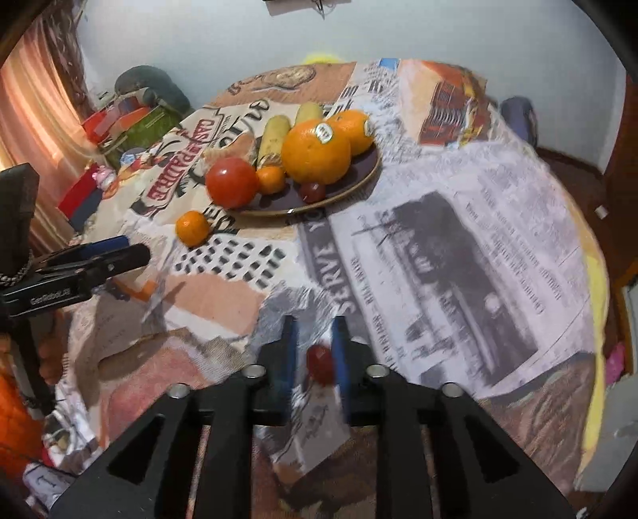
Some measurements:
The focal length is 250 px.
Nearer to camera: the point at column 402, row 292, or the point at column 325, row 197? point at column 402, row 292
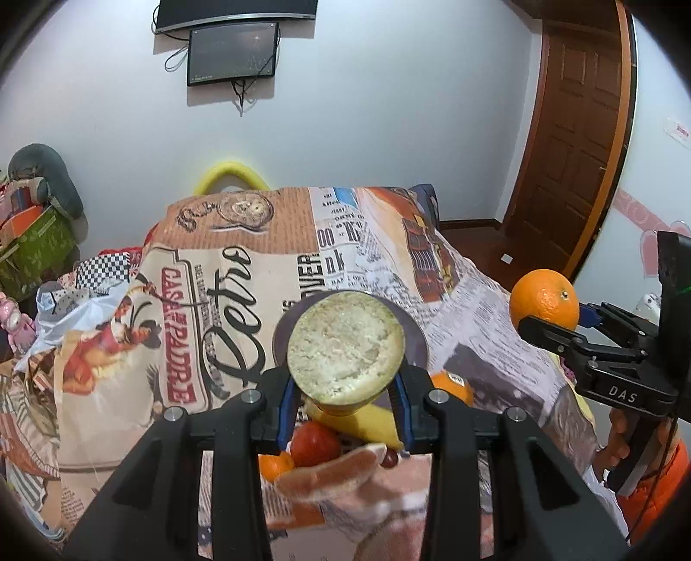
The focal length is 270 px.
Nearer to camera: the point at column 366, row 436, or the point at column 272, row 406? point at column 272, row 406
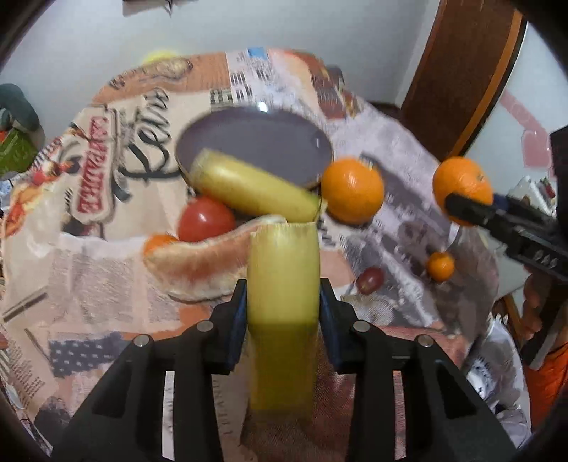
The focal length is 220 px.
Nearer to camera: the point at column 162, row 122, or the point at column 370, row 53? point at column 162, row 122
